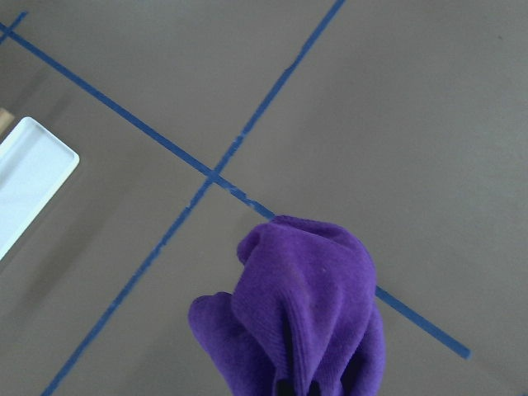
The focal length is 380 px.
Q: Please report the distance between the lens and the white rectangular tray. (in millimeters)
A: 499
